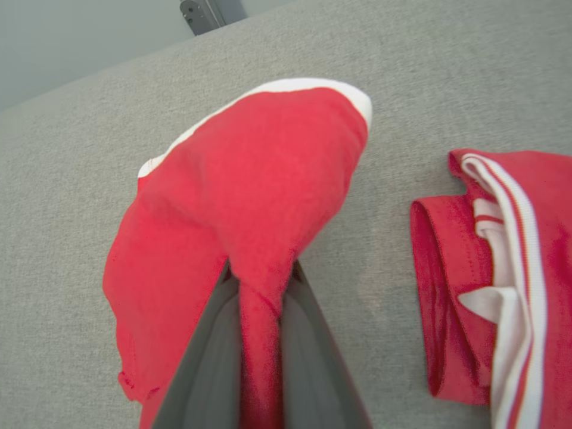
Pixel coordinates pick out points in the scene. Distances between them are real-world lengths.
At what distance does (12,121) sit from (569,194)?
1.639 ft

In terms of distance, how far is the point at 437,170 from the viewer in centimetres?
19.1

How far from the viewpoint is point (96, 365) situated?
0.195 metres

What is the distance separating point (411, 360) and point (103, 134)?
0.982 feet

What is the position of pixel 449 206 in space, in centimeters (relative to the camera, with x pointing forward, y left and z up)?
(16.7, -8.7, 0.4)

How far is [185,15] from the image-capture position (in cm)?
51.6

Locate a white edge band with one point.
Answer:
(304,84)

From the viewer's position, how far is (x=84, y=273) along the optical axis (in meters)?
0.216

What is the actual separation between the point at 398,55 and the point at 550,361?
20.2 centimetres

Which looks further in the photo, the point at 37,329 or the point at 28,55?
the point at 28,55

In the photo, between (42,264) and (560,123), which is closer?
(560,123)

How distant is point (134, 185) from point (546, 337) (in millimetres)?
268

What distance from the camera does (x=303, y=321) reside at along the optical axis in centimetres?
6.9

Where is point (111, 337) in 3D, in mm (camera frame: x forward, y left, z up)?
(198, 126, -90)

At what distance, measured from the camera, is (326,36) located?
9.51 inches

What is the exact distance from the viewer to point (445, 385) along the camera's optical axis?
15.1 centimetres

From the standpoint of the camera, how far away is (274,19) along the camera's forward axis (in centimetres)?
26.5

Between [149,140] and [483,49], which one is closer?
[483,49]
